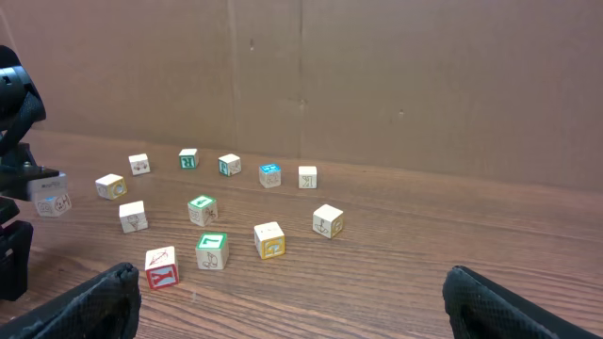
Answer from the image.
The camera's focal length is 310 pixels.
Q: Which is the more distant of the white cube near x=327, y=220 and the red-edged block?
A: The white cube is deeper.
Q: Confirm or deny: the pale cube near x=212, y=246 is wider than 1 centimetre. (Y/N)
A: Y.
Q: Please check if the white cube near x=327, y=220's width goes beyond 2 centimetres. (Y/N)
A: Y.
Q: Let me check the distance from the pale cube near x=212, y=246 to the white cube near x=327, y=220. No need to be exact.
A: Roughly 15 centimetres.
